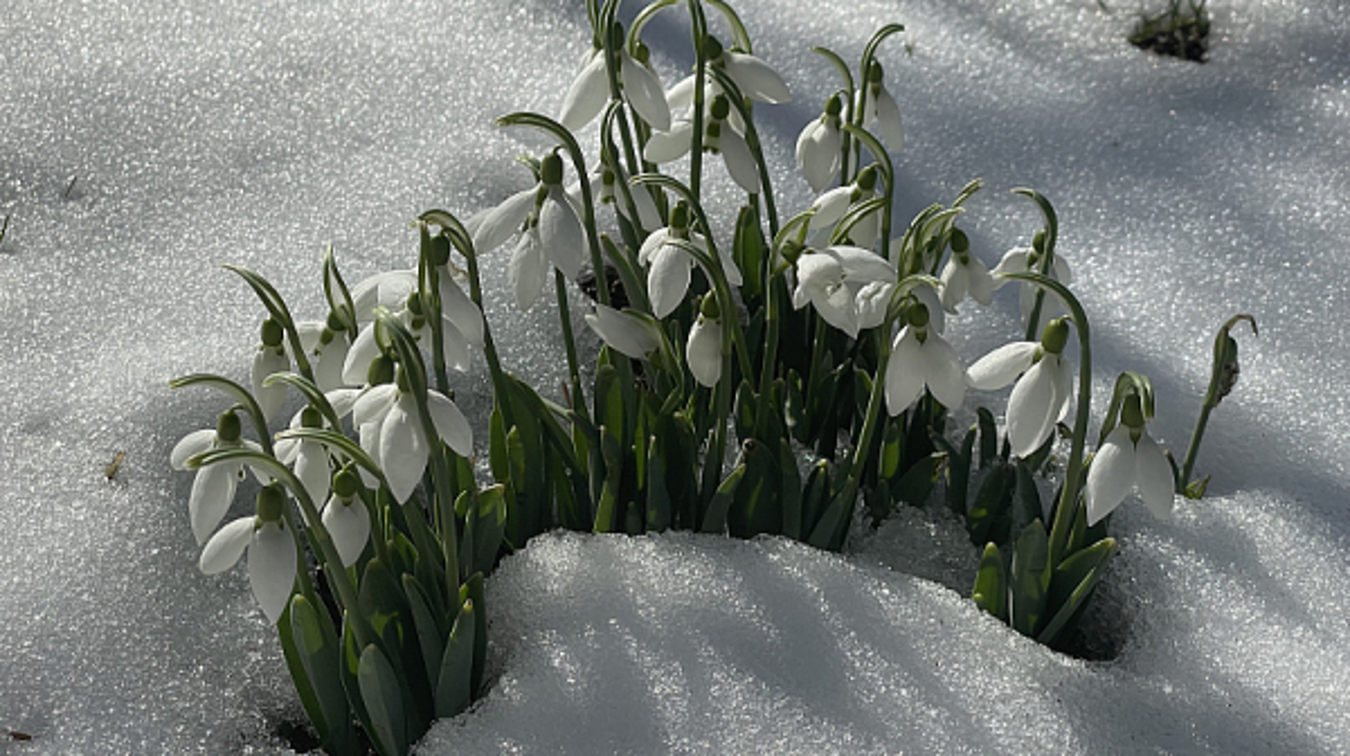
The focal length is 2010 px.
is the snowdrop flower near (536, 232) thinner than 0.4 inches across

no

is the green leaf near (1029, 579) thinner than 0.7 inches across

yes

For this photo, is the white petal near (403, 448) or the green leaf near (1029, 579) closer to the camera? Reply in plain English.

Between the white petal near (403, 448) and the green leaf near (1029, 579), the one that comes first in depth is the white petal.

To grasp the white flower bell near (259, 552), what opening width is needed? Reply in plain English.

The real width of the white flower bell near (259, 552) is roughly 0.7 inches.

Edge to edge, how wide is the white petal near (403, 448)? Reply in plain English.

The real width of the white petal near (403, 448) is roughly 0.3 inches.

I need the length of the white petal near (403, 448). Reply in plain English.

At its longest, the white petal near (403, 448) measures roughly 0.8 inches.

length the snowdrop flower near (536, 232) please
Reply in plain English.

The true length of the snowdrop flower near (536, 232), not its pixel size, is 1.3 inches.

